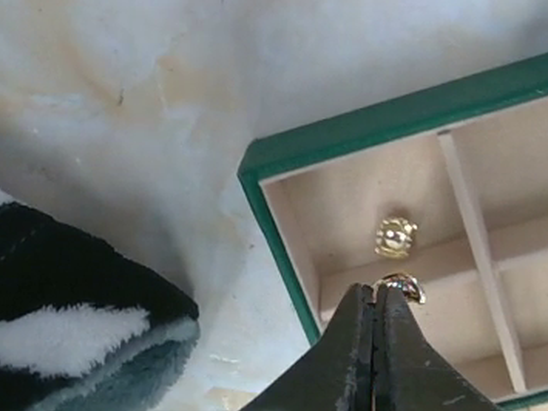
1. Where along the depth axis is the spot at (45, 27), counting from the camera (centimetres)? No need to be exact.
17
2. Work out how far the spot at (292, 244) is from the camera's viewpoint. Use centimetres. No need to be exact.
17
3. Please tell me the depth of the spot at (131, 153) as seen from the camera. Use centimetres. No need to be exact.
18
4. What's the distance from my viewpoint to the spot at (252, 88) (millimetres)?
172
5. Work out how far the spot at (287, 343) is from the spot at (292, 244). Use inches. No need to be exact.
2
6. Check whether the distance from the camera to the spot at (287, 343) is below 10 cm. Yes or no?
no
